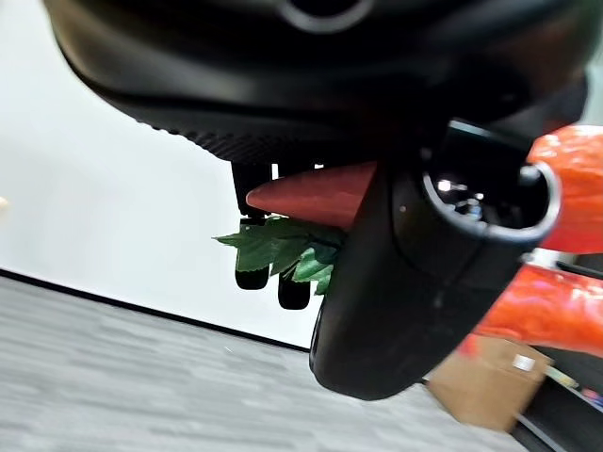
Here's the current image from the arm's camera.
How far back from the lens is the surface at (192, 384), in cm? 116.4 centimetres
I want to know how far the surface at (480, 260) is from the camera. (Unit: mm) 54 millimetres
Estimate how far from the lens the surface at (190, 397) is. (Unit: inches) 43.0 inches
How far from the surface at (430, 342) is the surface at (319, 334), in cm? 3.2 centimetres
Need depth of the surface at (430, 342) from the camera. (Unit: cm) 6.6 centimetres
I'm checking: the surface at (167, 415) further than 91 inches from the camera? nope
